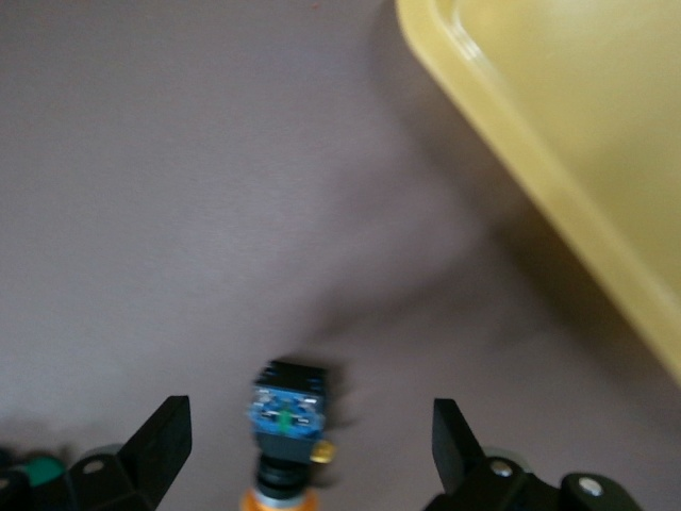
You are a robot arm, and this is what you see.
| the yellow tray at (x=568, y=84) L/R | Right. |
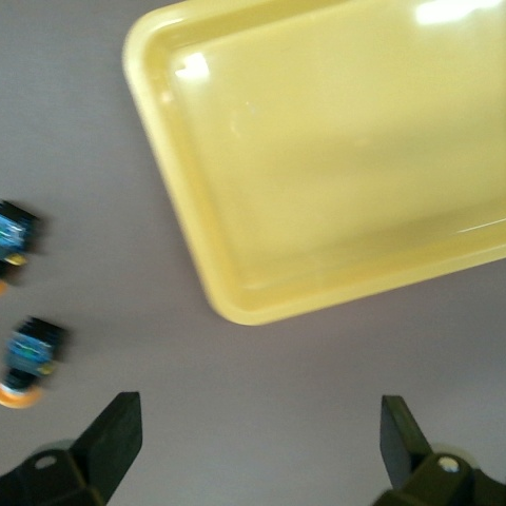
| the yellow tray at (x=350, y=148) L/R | Right. |
